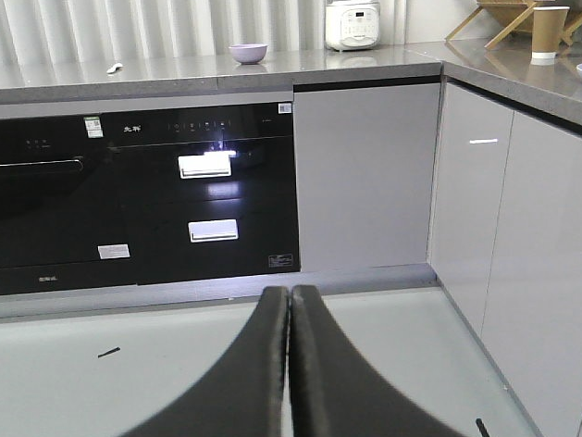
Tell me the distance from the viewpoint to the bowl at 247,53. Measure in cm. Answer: 152 centimeters.
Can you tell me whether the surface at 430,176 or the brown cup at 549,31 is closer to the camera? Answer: The brown cup at 549,31.
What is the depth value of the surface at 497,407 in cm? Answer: 121 centimeters.
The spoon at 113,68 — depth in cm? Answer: 158 centimeters.
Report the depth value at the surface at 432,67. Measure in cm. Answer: 138 centimeters.
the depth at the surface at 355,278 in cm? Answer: 172 centimeters.
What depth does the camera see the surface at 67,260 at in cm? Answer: 159 centimeters.
